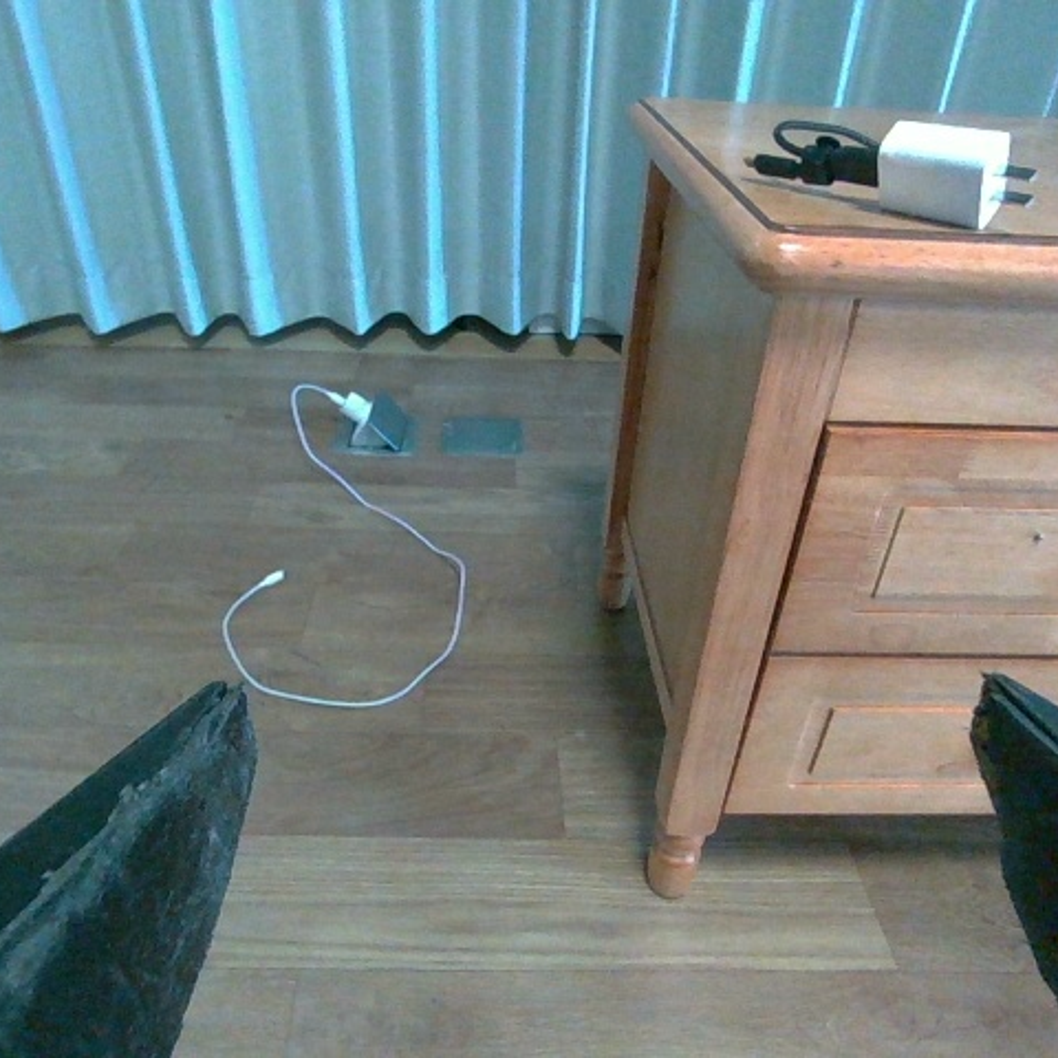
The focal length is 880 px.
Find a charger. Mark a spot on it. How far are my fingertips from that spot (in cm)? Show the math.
Where the fingertips would meet: at (590, 726), depth ≈ 10.2 cm
Charger: at (946, 175), depth ≈ 36.8 cm
Forward = object depth − fingertip depth = 36.8 − 10.2 = 26.6 cm
Right of the fingertips ≈ 17.4 cm
Down from the fingertips ≈ -17.6 cm
Total distance = √(forward² + right² + down²) = √(26.6² + 17.4² + (-17.6)²) = 36.3 cm
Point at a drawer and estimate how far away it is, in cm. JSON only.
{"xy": [951, 541], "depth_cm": 47.5}
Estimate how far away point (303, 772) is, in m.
0.781
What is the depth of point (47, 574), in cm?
101.7
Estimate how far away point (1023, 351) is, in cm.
41.1
